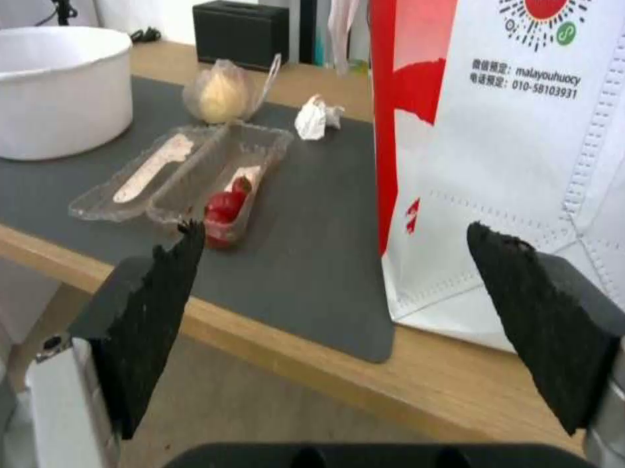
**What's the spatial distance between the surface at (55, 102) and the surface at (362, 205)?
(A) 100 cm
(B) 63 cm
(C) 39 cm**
C

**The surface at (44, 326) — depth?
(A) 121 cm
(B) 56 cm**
A

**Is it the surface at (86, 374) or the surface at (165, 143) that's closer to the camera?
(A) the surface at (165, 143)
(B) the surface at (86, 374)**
B

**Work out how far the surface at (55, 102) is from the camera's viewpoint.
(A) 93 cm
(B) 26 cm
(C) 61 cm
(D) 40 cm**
D

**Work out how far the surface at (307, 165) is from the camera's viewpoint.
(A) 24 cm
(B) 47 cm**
B

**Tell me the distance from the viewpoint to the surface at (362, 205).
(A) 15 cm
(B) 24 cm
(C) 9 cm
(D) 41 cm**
D

